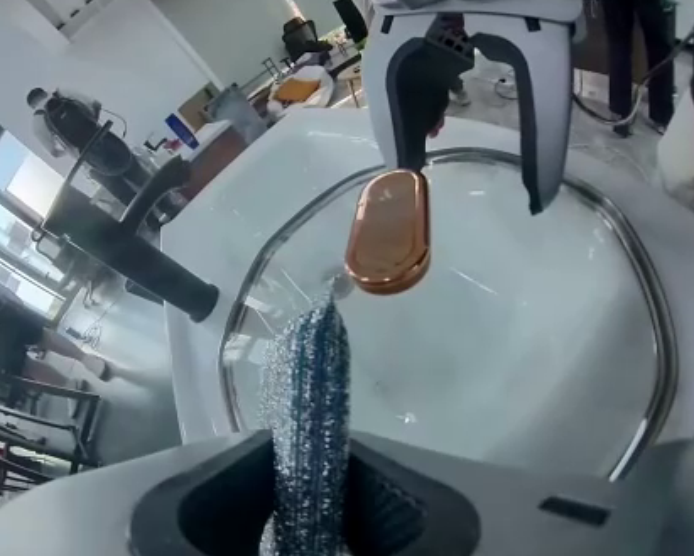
**Question:** If you stretched a string from point (90, 403) straight to point (206, 139), how long would it be (centimetres)?
**Answer:** 168.8

**Question:** I want to know how far point (495, 411) is from point (498, 394). Report lengths in centimetres.
**Answer:** 0.9

**Question:** What depth does the camera see point (498, 394) at (centimetres)?
**Answer:** 12.4

**Question:** is point (495, 411) further away than 25 centimeters from cam
Yes or no?
**Answer:** No

**Question:** Check the photo: how much farther is point (313, 70) than point (107, 423) (centimetres)?
**Answer:** 173.8

**Question:** Depth to point (206, 139), please. Report lengths in centimetres.
**Answer:** 95.8

